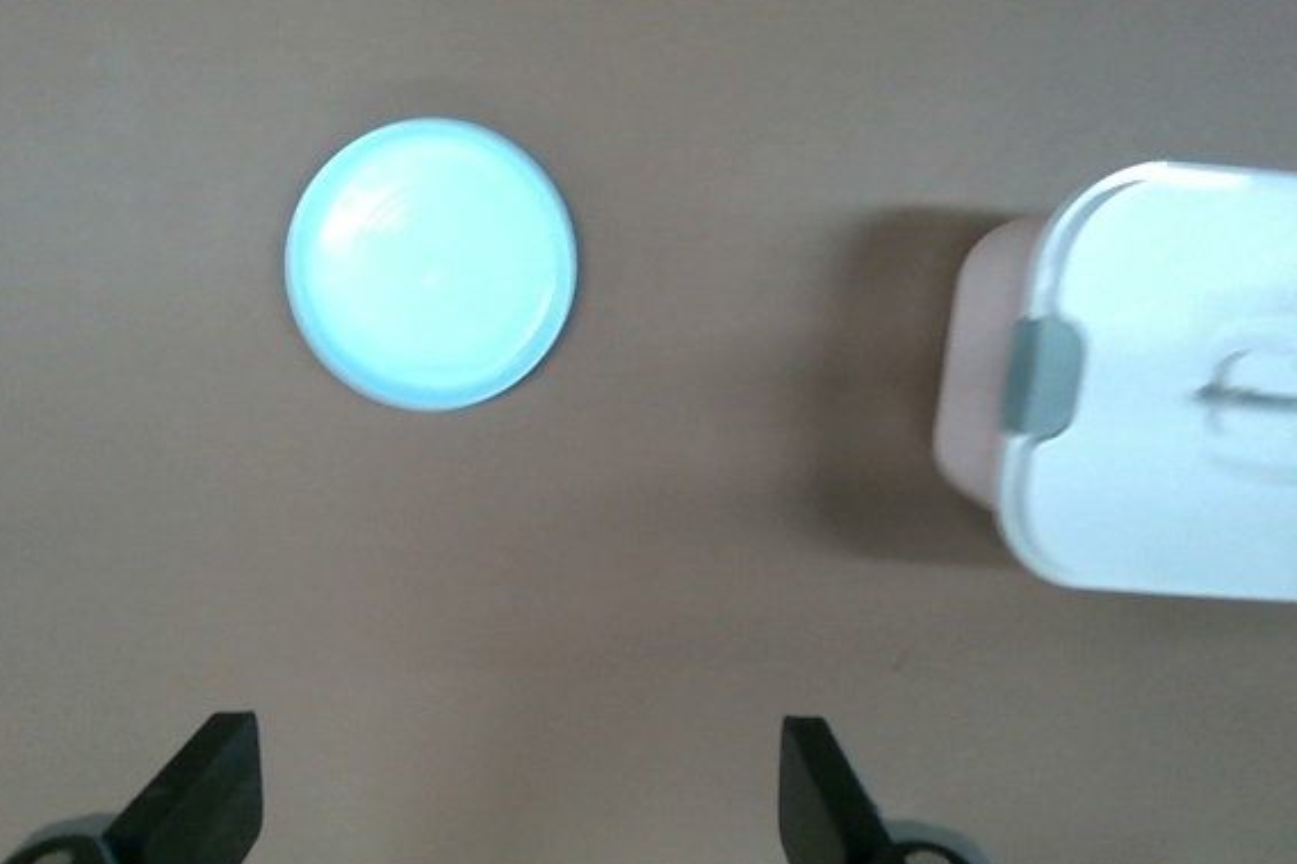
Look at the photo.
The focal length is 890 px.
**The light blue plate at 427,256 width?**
~0.190 m

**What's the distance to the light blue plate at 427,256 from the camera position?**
~0.585 m

